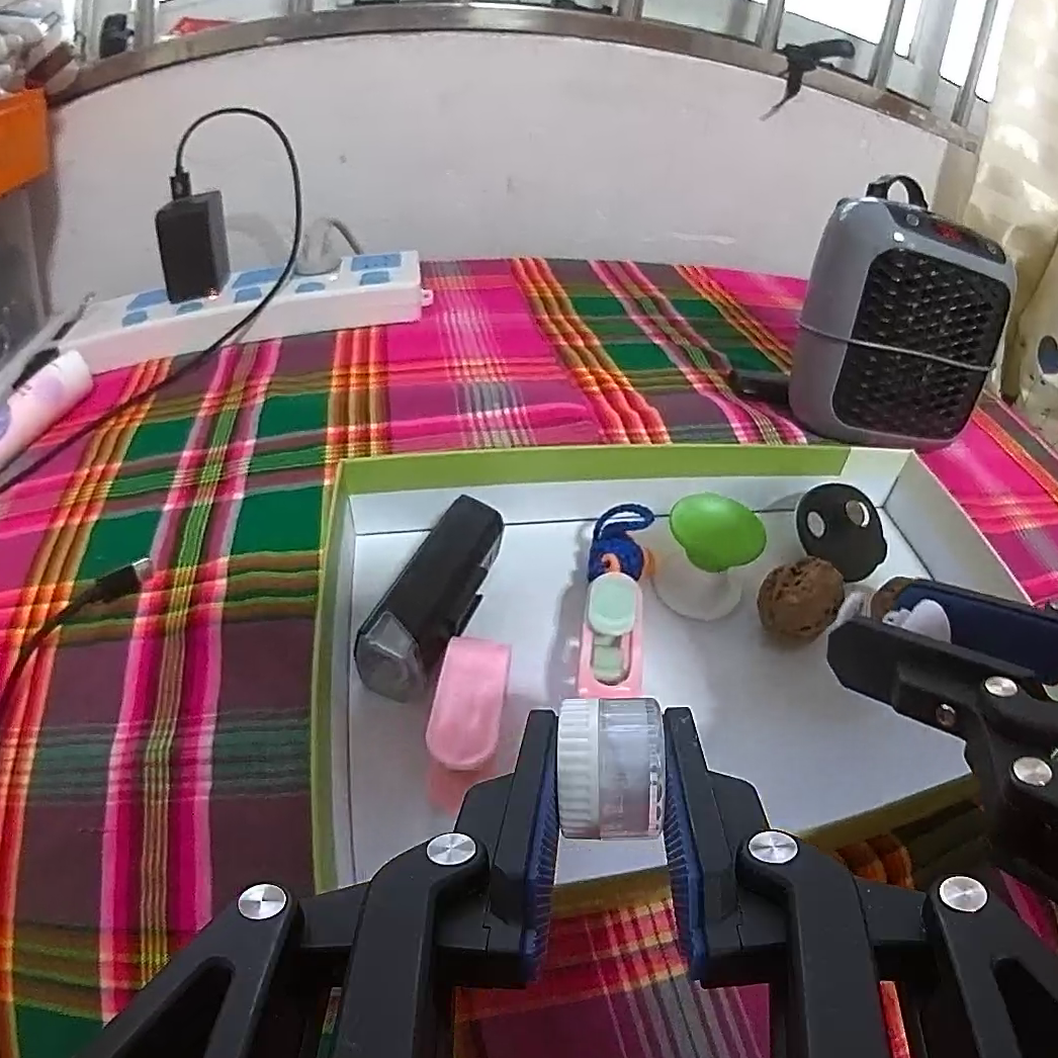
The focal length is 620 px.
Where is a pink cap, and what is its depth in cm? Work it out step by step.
Location: (464, 723)
Opposite edges: (434, 697), (501, 711)
Apparent span = √((501 - 434)² + (711 - 697)²) = 68 px
Actual span ≈ 1.7 cm
Distance = focal length · actual span / apparent span = 620 · 1.7 / 68 = 15.5 cm
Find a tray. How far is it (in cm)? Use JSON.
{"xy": [829, 760], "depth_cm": 18.0}
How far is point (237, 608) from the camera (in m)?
0.185
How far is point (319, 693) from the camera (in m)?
0.134
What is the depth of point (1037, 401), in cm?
63.7
